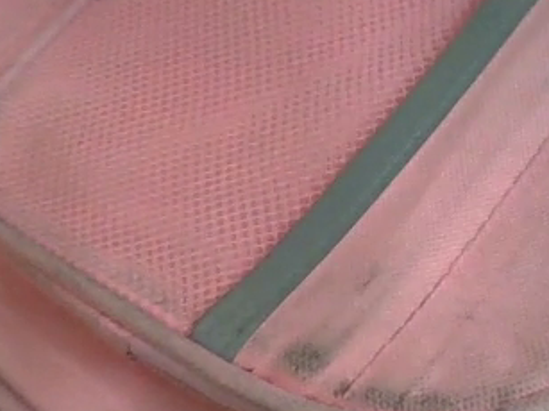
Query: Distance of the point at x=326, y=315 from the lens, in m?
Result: About 0.123 m
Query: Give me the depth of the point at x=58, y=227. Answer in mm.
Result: About 138 mm
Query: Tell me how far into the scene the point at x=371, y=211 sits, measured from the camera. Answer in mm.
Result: About 133 mm
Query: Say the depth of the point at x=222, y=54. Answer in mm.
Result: About 161 mm
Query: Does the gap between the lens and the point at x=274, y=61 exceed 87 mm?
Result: Yes
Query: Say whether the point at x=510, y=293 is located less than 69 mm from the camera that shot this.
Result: No
